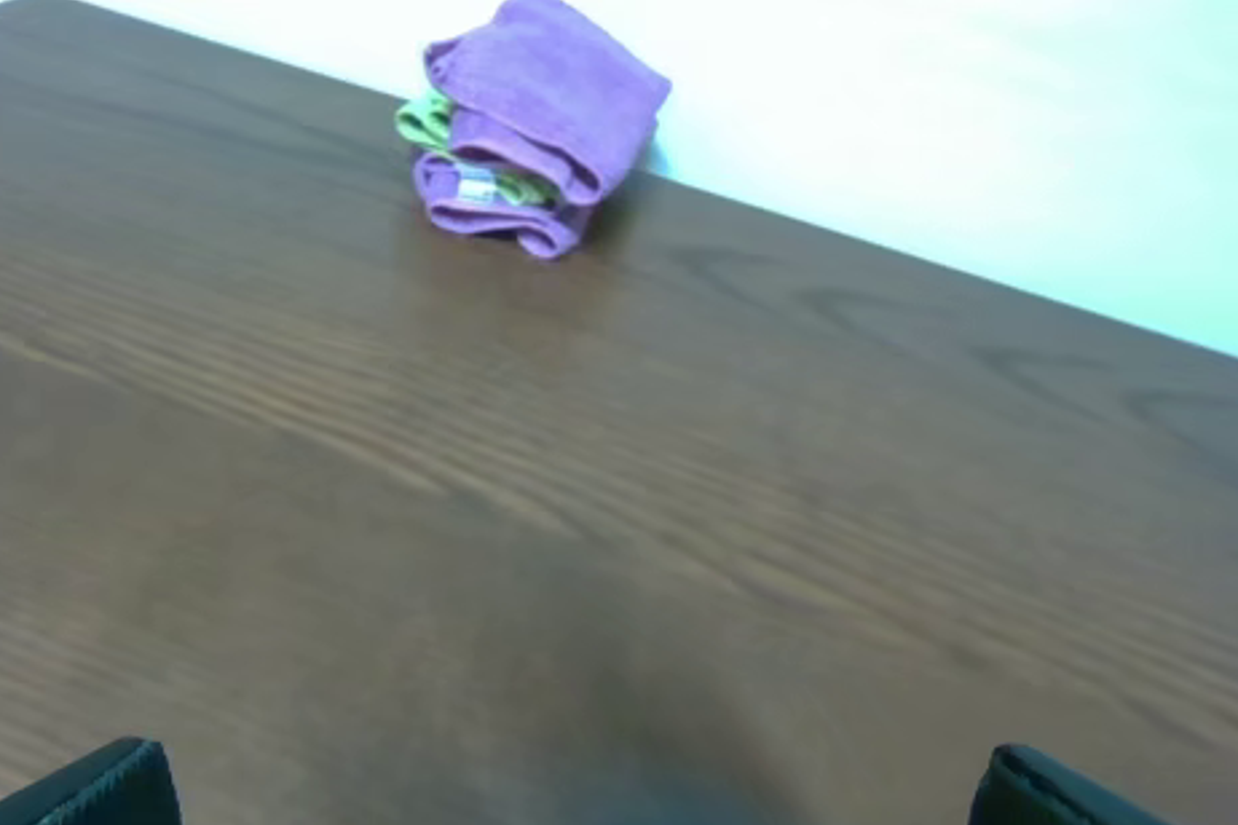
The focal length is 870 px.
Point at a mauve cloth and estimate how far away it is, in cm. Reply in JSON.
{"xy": [545, 229], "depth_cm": 50.0}
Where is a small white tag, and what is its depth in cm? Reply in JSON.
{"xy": [480, 188], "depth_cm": 49.2}
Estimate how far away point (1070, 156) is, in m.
0.556
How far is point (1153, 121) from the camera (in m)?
0.533
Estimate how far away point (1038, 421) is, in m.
0.493
